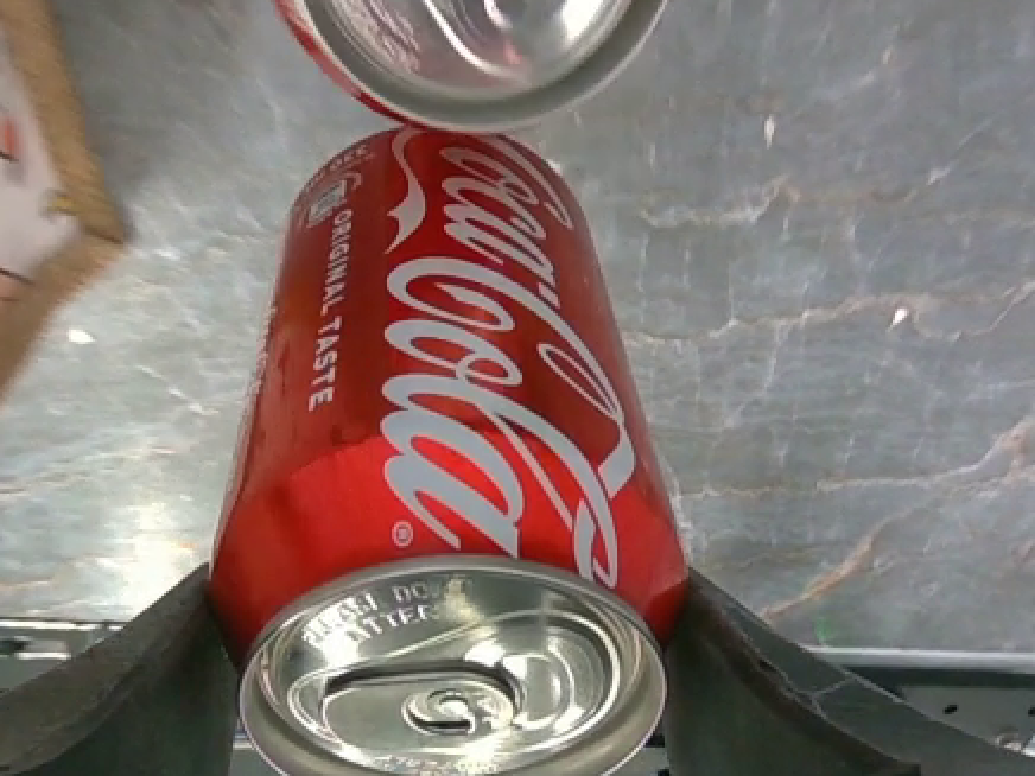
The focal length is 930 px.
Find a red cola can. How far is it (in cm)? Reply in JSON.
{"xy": [473, 27], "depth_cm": 12.7}
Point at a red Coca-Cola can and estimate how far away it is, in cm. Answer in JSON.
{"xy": [452, 568], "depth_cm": 10.4}
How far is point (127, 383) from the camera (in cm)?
28.9
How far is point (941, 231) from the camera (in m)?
0.27
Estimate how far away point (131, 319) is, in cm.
27.6
